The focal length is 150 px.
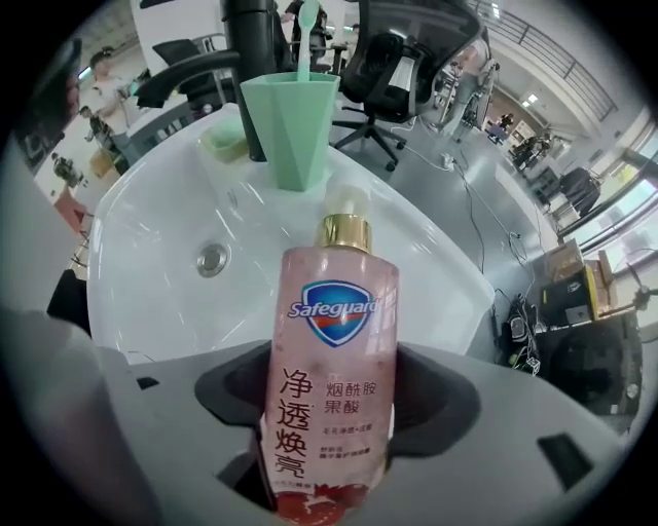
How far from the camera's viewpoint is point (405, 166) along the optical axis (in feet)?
3.334

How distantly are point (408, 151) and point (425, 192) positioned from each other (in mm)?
532

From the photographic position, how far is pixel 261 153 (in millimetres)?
167

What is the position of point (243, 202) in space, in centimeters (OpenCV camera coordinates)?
(-11.4, -8.2, 17.5)

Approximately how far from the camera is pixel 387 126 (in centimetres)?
123.8

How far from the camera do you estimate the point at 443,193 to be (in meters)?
0.982

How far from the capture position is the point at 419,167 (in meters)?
1.048

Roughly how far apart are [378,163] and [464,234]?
782mm

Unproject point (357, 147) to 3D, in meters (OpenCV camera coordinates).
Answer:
(0.185, -0.906, 1.001)

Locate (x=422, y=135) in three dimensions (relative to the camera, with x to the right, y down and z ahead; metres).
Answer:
(1.030, -1.528, 1.331)

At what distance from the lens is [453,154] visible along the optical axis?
131.8 cm

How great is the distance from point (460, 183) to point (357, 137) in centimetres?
103.3

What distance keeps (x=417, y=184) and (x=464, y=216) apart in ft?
1.435

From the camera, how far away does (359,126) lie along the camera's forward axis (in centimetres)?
88.9

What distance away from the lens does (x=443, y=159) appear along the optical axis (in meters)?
1.161

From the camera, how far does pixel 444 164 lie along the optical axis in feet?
3.682

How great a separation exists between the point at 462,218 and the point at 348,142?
3.179 feet

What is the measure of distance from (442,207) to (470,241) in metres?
0.316
